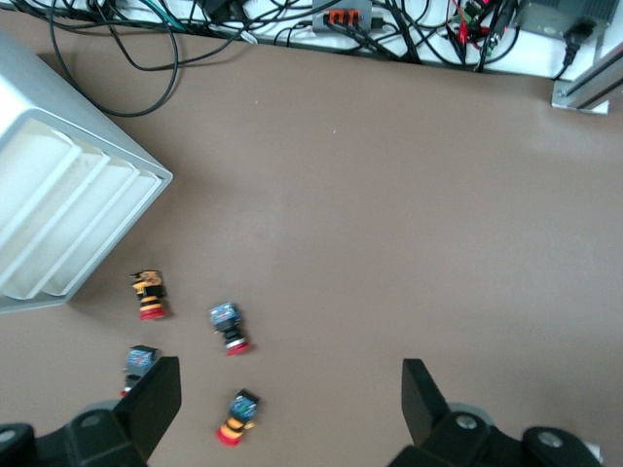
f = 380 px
Prompt: Taking depth into account, what's the distance between the orange-capped button located at x=236, y=417 and the point at x=358, y=156?
A: 17.5 in
B: 28.5 in
C: 6.6 in
D: 10.7 in
Response: A

Prompt: Taking depth into account, what's the distance between the point at x=389, y=282 and the point at x=436, y=305?
A: 6.2 in
B: 1.5 in
C: 0.8 in
D: 3.1 in
Response: D

Prompt: Taking depth into account, what's the distance between the point at x=282, y=410 and the point at x=583, y=418?
A: 9.1 in
B: 17.5 in
Response: B

Prompt: Taking depth into account, what's the distance between the point at x=383, y=28 and the point at x=299, y=86?
A: 6.4 in
B: 11.2 in
Response: A

